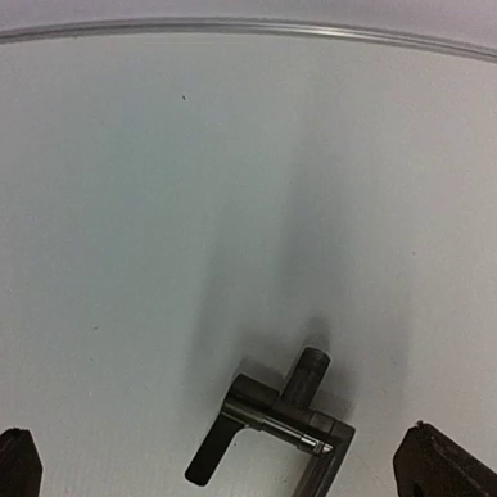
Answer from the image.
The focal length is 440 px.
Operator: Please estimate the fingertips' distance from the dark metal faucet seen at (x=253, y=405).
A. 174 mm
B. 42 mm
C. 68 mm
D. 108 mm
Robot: A. 174 mm
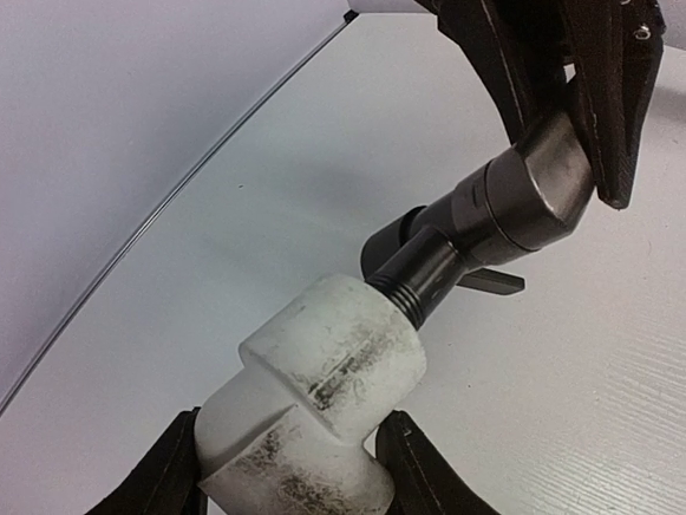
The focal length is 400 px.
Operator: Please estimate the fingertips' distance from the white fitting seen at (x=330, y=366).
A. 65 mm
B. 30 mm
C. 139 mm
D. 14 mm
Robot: B. 30 mm
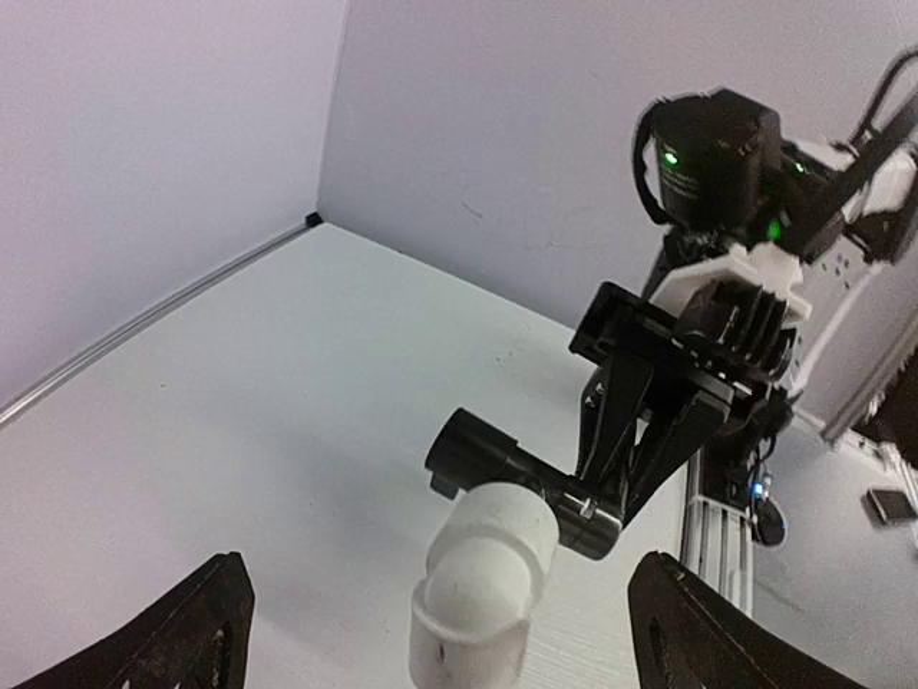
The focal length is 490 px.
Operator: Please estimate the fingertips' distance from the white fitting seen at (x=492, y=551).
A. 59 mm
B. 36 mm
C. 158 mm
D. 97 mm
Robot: B. 36 mm
